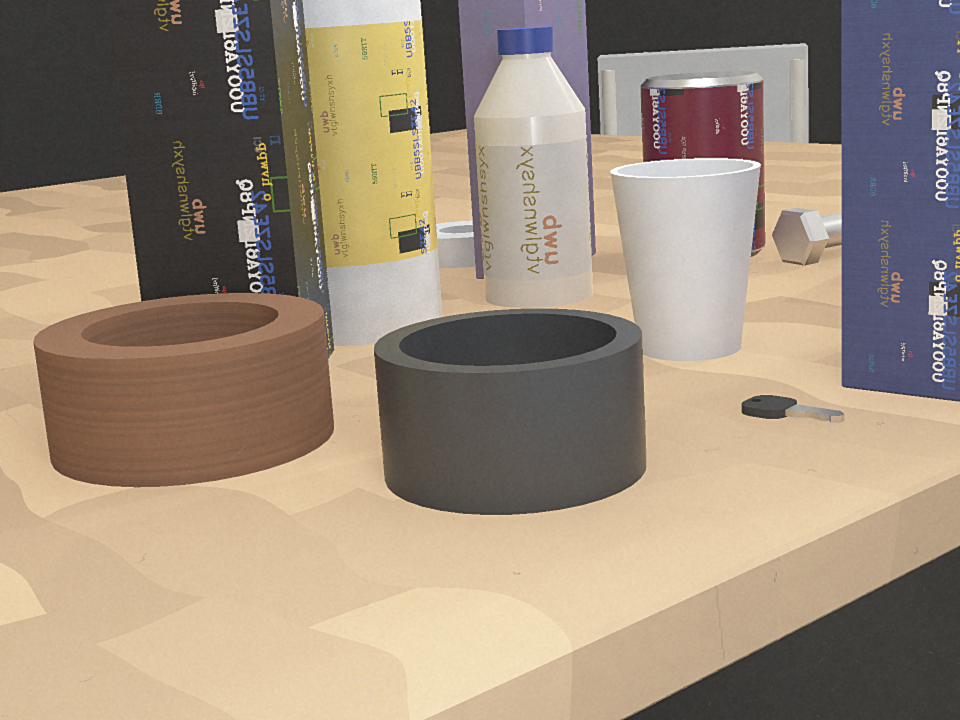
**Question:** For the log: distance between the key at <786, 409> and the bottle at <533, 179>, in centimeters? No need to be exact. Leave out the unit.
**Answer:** 25

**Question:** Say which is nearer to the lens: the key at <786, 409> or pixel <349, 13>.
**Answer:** key at <786, 409>

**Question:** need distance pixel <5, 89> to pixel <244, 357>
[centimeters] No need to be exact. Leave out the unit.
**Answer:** 289

